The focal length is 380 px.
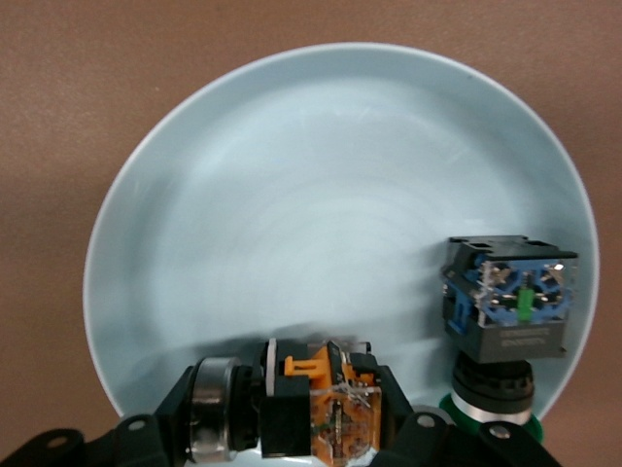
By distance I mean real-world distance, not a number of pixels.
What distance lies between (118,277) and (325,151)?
0.087 metres

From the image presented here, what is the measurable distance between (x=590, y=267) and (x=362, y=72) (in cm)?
11.1

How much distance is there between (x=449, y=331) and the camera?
0.490 feet

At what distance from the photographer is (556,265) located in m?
0.128

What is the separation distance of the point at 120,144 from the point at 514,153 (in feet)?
0.472

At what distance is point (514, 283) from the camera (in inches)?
5.05

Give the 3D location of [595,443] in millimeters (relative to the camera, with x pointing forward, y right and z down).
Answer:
(189, 142, 103)

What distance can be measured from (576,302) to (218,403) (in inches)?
5.46

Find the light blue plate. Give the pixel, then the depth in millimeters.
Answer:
(321,195), 143 millimeters

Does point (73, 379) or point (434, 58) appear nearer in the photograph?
point (434, 58)

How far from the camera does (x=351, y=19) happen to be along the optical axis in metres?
0.130

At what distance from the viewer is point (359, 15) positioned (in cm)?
12.9

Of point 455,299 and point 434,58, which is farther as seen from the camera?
point 455,299

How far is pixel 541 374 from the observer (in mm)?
151

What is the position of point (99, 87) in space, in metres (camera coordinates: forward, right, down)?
(0.129, -0.074, -0.052)

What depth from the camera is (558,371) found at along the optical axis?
0.490ft

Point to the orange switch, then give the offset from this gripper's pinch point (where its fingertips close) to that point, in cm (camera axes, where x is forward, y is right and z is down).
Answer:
(326, 403), offset (-4.3, 1.4, -0.9)

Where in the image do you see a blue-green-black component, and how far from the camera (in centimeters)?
(510, 303), 12.9 centimeters

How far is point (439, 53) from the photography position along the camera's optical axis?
135mm
